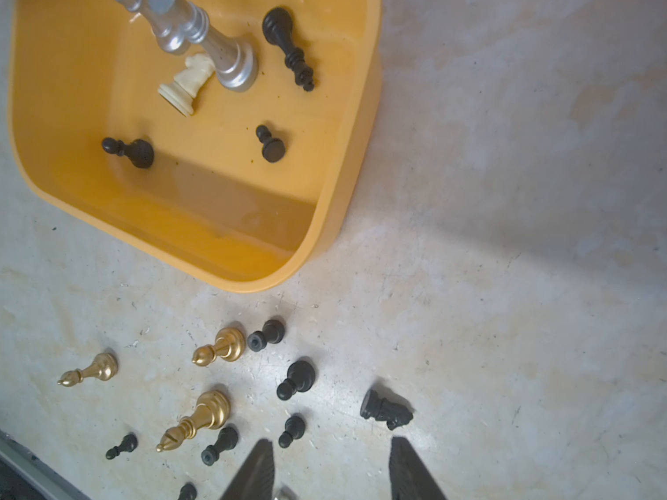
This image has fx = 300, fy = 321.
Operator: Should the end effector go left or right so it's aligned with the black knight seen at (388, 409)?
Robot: To bring the tool in line with the black knight seen at (388, 409), nudge it right.
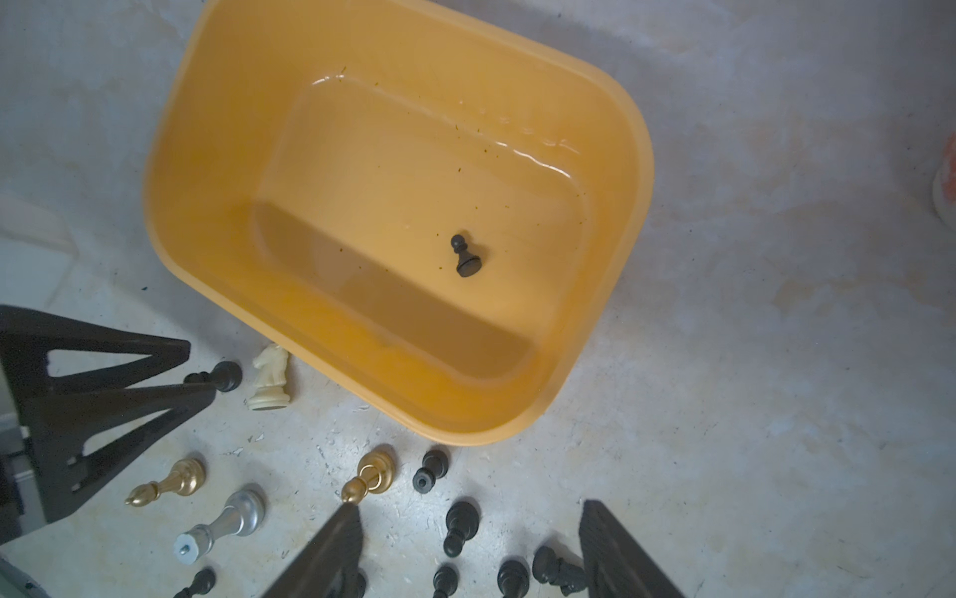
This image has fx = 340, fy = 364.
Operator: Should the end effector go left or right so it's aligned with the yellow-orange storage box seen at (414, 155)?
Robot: To bring the tool in line with the yellow-orange storage box seen at (414, 155), nudge it left.
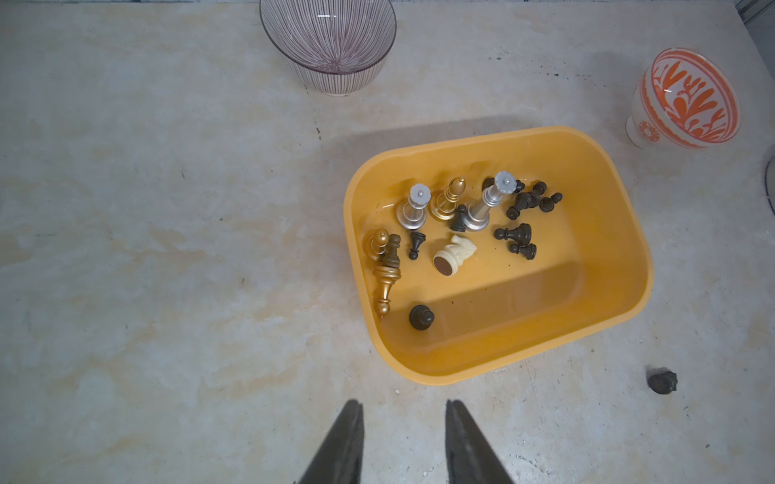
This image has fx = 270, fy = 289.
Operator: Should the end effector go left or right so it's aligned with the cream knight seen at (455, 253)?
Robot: To bring the tool in line with the cream knight seen at (455, 253), nudge it right.
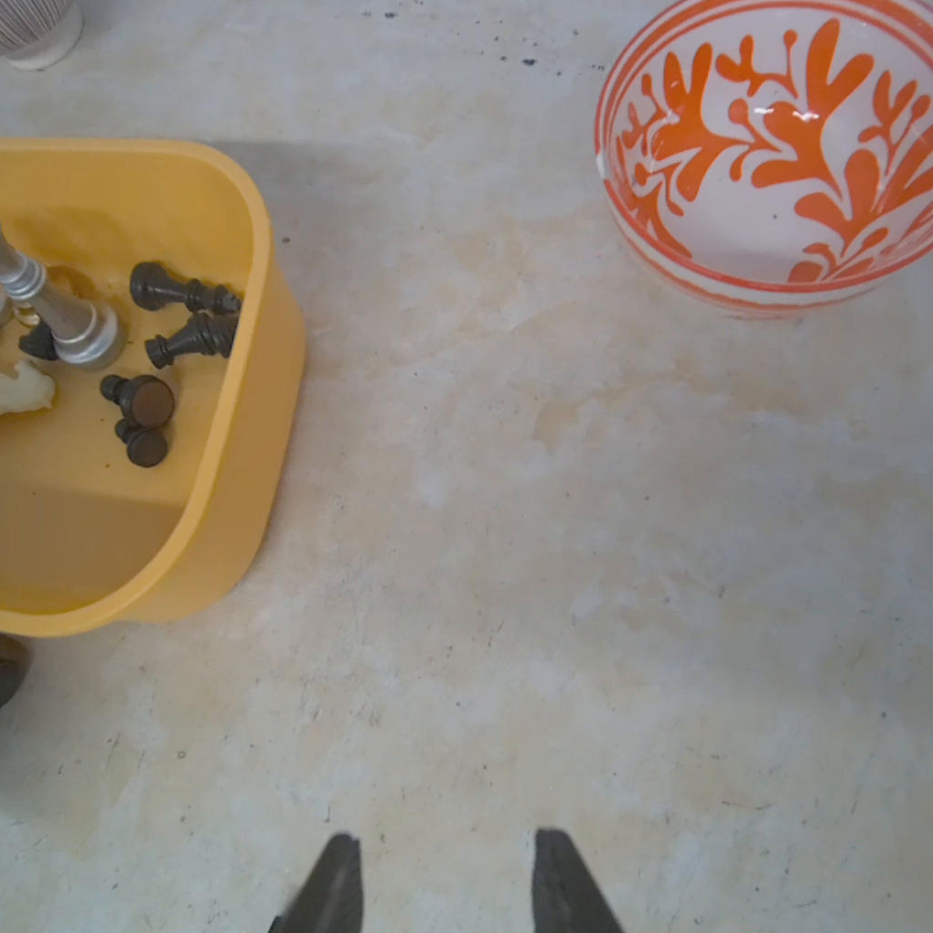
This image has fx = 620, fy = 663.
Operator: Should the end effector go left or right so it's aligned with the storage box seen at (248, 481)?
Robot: To bring the tool in line with the storage box seen at (248, 481), nudge it left.
